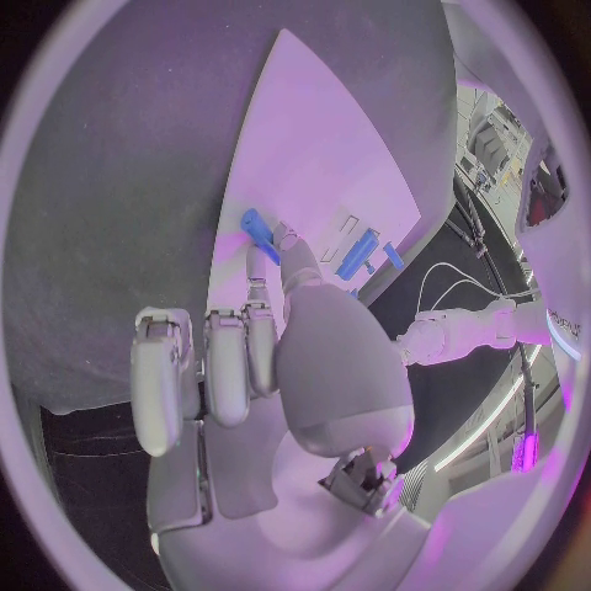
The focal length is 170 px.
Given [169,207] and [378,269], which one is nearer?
[169,207]

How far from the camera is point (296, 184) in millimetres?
111

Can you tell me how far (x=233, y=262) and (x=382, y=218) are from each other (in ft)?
0.67

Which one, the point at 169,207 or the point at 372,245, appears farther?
the point at 372,245

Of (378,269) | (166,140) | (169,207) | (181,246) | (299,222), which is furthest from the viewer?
(378,269)

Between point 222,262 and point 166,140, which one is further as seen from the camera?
point 222,262

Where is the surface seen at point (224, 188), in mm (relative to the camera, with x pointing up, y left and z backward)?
(54, 41, -93)

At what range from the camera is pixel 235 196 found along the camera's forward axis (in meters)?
0.10

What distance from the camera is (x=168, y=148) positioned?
0.06 meters

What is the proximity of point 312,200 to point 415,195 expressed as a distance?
0.22 meters

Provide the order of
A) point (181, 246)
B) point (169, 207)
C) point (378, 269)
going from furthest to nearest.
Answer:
point (378, 269)
point (181, 246)
point (169, 207)

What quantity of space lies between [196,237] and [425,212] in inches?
17.38

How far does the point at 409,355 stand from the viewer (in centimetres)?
33.0

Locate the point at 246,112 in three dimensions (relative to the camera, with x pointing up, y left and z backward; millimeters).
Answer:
(77, 22, -66)

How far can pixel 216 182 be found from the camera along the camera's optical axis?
8.7cm

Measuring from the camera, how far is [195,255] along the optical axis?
0.12m

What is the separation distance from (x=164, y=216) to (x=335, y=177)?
0.13 m

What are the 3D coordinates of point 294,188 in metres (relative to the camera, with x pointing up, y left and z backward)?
(0.062, -0.004, -0.113)

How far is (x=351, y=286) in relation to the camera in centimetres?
33.4

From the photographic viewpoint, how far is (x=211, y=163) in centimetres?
7.7

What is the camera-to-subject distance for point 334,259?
196 millimetres

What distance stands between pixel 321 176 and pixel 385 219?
0.15 metres
